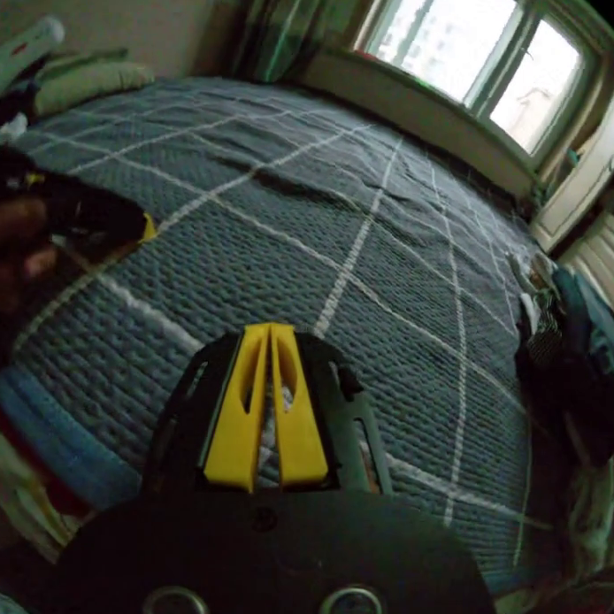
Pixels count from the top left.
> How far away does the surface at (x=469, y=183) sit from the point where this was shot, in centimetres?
155.8 centimetres
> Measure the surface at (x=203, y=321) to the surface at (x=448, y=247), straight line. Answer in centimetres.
57.8 centimetres
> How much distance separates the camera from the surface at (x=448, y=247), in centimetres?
55.0 centimetres
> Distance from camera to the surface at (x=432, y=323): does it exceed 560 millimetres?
No
